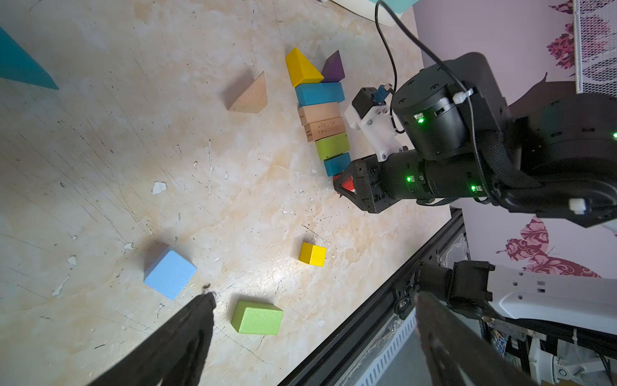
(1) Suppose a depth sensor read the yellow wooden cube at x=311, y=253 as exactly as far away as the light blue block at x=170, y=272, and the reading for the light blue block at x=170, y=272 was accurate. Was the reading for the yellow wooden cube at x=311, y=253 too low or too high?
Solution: Too low.
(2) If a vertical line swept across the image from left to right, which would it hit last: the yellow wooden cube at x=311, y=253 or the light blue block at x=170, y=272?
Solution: The yellow wooden cube.
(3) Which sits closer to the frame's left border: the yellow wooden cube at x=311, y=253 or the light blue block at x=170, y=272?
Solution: The light blue block.
